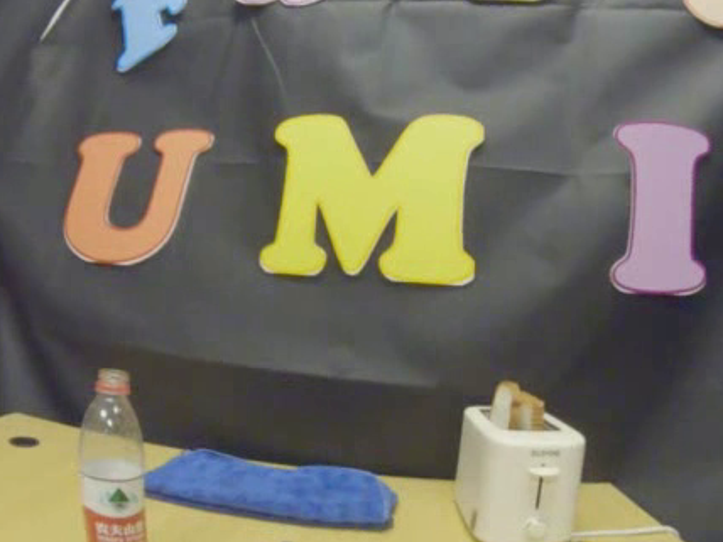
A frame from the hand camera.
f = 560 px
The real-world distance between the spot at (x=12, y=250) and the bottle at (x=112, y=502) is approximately 86.4 cm.
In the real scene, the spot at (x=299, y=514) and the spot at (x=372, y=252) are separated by 46.7 cm, point to point.
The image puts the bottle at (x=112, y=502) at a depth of 39.9 cm.
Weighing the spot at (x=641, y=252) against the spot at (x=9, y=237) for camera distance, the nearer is the spot at (x=641, y=252).
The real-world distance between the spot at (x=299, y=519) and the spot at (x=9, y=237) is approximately 92.1 cm.
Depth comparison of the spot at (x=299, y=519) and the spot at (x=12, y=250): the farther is the spot at (x=12, y=250).
